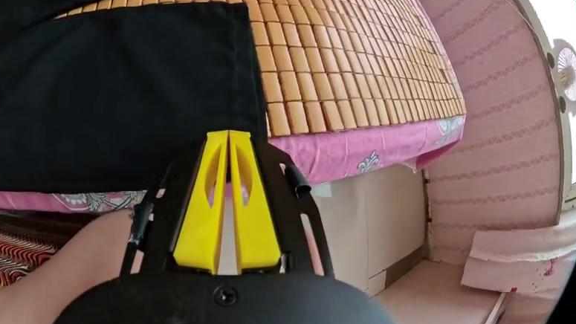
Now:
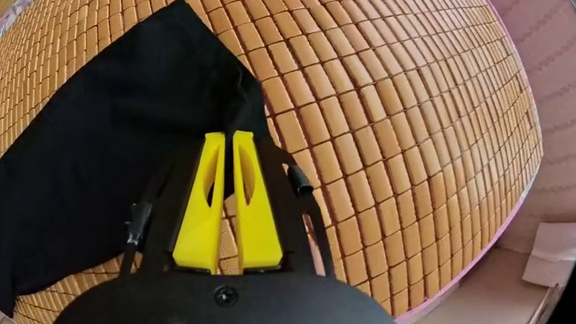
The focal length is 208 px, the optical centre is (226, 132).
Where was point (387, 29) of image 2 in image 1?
out of view
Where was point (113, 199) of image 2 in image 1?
out of view
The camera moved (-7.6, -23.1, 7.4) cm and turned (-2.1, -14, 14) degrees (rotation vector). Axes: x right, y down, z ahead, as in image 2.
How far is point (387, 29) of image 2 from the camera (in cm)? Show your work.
In image 1: out of view, so can't triangulate
Depth by eye ≈ 18.6 cm
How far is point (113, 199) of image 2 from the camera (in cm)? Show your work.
In image 1: out of view, so can't triangulate
Depth by eye ≈ 19.2 cm
